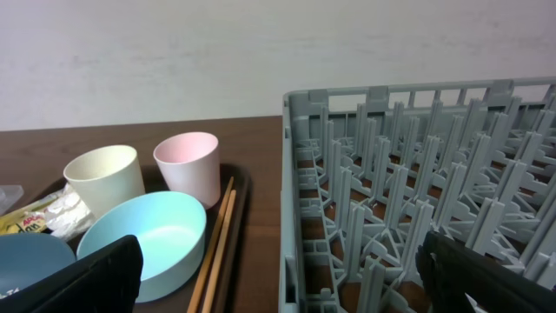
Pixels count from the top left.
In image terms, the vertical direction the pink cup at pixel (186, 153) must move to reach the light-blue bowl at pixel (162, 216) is down.
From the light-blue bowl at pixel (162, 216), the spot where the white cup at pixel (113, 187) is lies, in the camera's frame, 4.5 centimetres left, 3.8 centimetres up and 2.6 centimetres back.
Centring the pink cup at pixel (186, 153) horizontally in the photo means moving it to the right.
